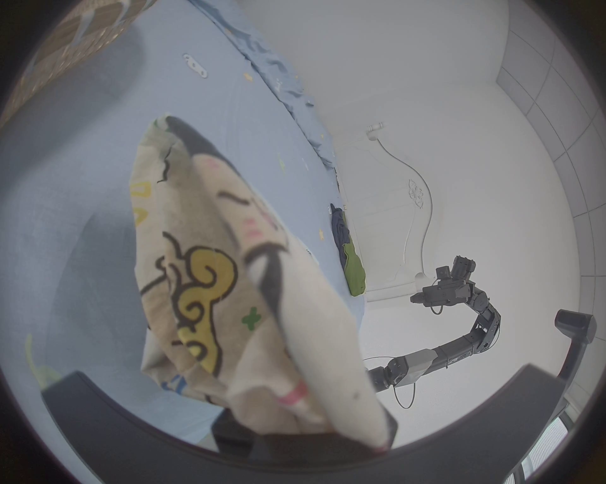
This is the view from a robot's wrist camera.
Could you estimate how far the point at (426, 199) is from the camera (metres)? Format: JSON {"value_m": 0.971}
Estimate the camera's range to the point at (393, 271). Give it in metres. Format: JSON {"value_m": 1.027}
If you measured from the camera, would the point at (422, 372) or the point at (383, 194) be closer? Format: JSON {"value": "point at (422, 372)"}
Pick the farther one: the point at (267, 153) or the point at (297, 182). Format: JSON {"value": "point at (297, 182)"}
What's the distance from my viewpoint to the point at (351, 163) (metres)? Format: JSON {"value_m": 1.237}
